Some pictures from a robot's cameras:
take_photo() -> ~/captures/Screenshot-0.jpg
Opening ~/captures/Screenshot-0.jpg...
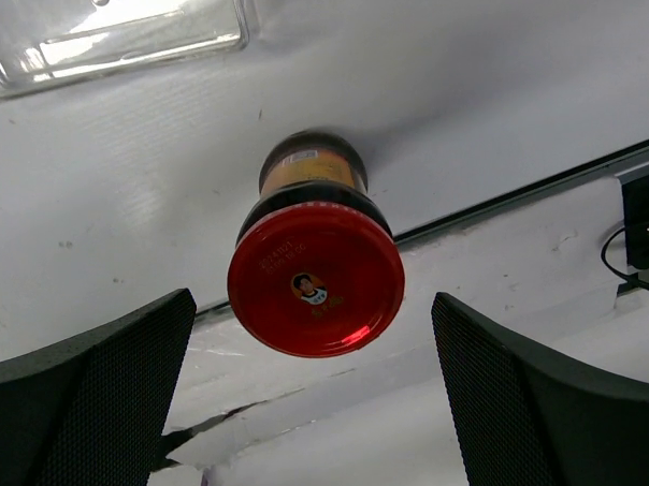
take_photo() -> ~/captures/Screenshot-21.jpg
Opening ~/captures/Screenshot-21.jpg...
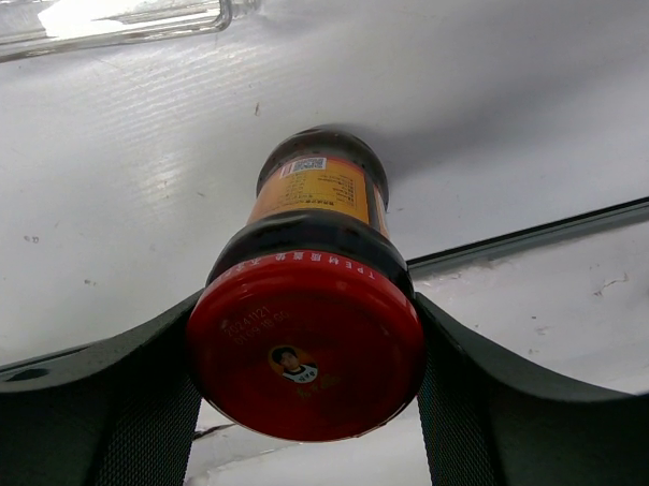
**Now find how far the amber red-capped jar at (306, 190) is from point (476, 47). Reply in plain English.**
About 4.4 in.

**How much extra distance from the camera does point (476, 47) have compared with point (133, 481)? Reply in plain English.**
Estimated 4.0 in.

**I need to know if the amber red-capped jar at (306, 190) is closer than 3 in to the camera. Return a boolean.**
false

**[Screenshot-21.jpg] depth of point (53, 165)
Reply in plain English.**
9.0 in from the camera.

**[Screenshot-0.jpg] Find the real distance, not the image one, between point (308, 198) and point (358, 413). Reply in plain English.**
About 11.6 in.

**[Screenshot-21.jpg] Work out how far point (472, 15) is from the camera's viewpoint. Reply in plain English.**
About 7.2 in.

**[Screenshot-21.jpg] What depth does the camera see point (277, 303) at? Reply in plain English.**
Approximately 3.9 in.

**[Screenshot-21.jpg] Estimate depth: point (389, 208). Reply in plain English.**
Its depth is about 9.1 in.

